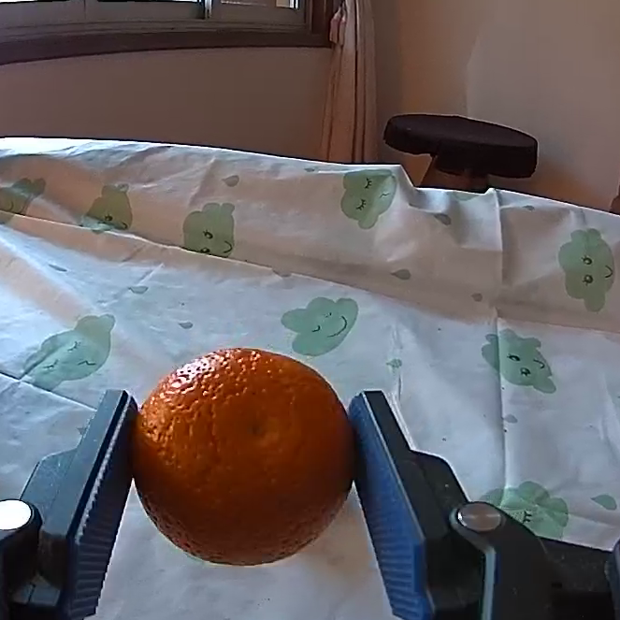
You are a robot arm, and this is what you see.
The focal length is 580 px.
the stool at (463, 149) camera distance (cm): 189.4
the large orange at (239, 436) - width (cm): 4.2
camera depth of the large orange at (239, 436) (cm): 10.0
